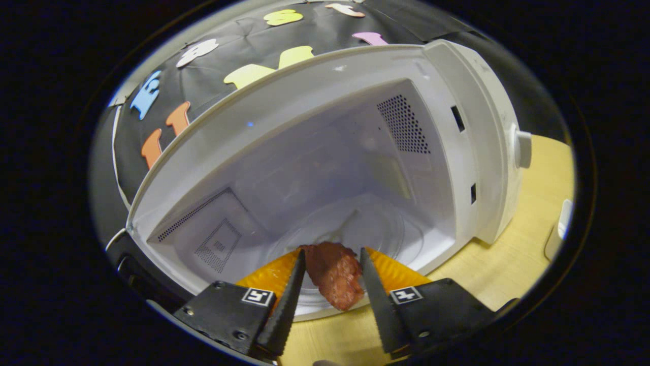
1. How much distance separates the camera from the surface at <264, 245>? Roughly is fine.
29 cm
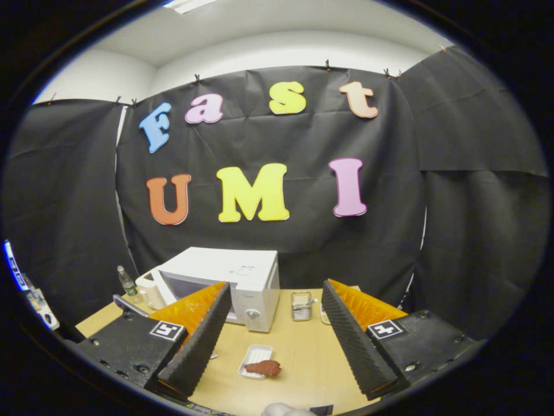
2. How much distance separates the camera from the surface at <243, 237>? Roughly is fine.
92 cm
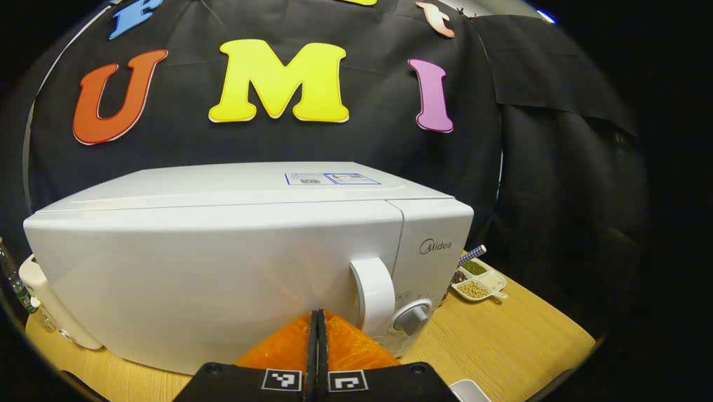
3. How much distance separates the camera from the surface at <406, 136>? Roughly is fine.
63 cm
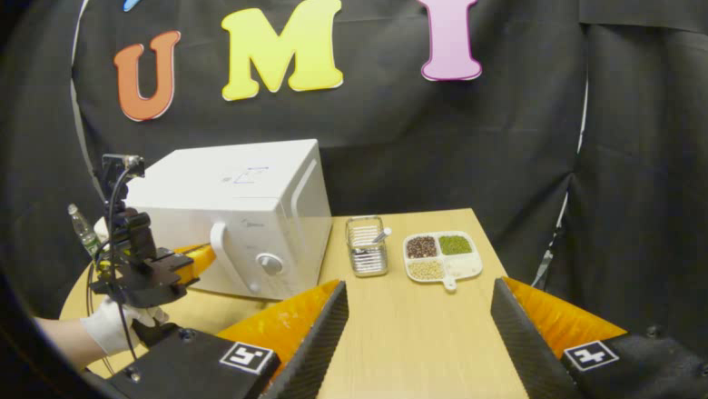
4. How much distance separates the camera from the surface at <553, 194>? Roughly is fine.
79 cm
